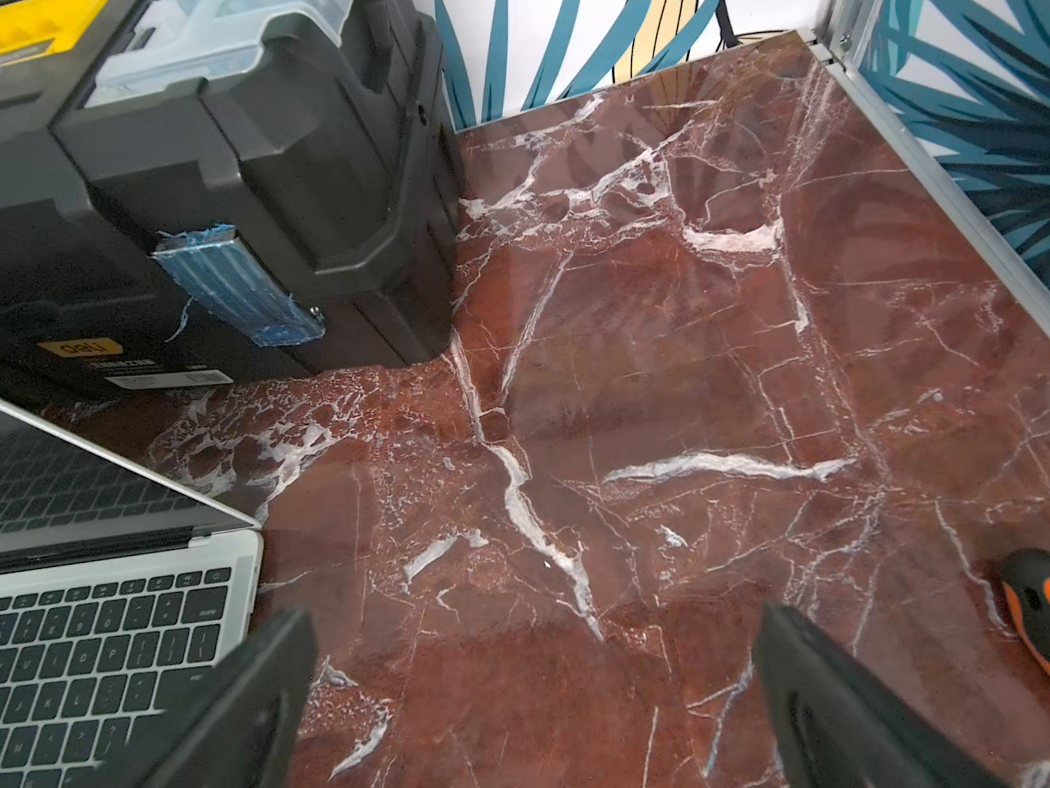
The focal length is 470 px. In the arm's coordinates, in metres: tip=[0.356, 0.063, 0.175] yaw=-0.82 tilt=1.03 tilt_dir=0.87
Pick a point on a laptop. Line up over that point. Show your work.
Laptop: pixel (66, 576)
Where the gripper would land: (598, 657)
Gap right in the picture ≈ -0.325 m
Gap up in the picture ≈ 0.039 m
Picture right, in the arm's axes = (cos(yaw), sin(yaw)) = (cos(-0.82), sin(-0.82)) = (0.682, -0.731)
Picture up, in the arm's axes = (-sin(yaw), cos(yaw)) = (0.731, 0.682)
Move = gap right × picture right + gap up × picture up = -0.325 × (0.682, -0.731) + 0.039 × (0.731, 0.682) = (-0.193, 0.264) m
Target = tip + move = (0.356, 0.063) + (-0.193, 0.264) = (0.163, 0.327) m
Distance to move = √((-0.193)² + 0.264²) = 0.327 m
Lined up before moving (within 0.02 m)? 0.327 ≥ 0.02, so no
